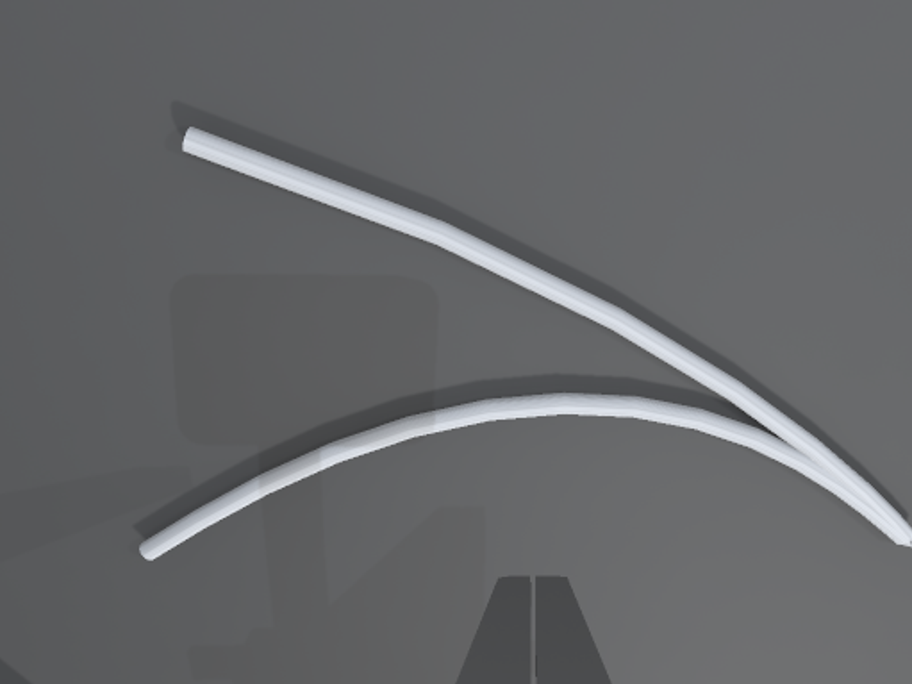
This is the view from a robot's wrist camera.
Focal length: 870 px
In its own frame, the gripper should go toward the spot at column 723, row 279 by 5 cm to the right and 3 cm up.
Measured along the approach axis, the fingertips are short of the spot at column 830, row 100 by 10 cm.
In the left-right direction, the spot at column 830, row 100 is displaced from the claw by 8 cm to the right.
